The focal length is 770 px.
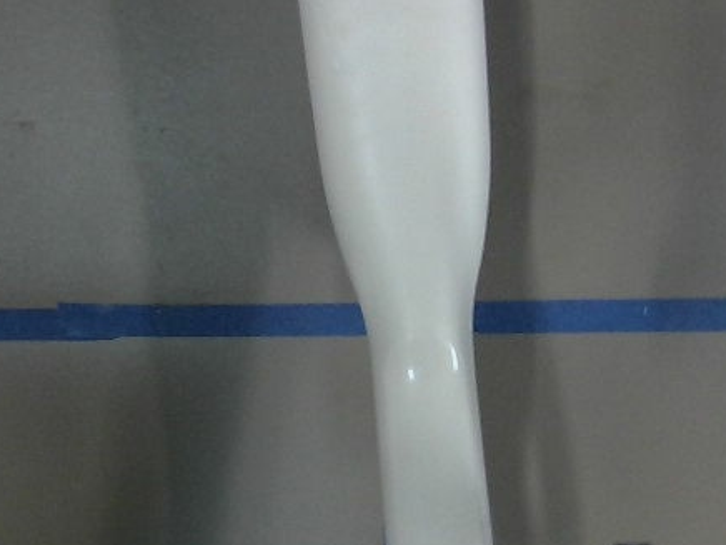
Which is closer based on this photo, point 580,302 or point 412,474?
point 412,474

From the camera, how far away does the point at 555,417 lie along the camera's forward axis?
0.775ft

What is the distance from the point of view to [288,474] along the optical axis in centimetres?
23.8

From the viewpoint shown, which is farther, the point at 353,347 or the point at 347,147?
the point at 353,347

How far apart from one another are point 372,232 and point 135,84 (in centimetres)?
9.6

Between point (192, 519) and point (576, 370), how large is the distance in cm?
12.7

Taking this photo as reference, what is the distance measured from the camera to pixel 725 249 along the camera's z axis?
0.229 meters

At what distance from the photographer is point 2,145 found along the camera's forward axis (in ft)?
0.722

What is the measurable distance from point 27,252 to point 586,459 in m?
0.180

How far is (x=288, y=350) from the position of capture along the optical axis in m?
0.232

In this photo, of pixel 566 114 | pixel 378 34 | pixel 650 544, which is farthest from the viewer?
pixel 650 544

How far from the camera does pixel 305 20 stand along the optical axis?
0.163 metres

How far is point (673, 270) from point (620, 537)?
0.085 m

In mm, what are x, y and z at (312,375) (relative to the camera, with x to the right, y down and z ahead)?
(-15, 31, 233)

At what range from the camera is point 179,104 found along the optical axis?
8.63 inches

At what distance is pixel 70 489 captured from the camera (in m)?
0.238

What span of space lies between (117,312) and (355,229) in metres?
0.097

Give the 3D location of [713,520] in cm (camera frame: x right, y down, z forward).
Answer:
(10.8, 7.7, 24.3)

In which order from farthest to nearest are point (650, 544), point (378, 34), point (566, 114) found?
point (650, 544), point (566, 114), point (378, 34)

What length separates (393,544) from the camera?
17.1 centimetres

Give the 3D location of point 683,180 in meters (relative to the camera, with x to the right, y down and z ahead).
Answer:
(0.091, -0.026, 0.226)

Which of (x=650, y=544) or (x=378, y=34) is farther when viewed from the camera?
(x=650, y=544)
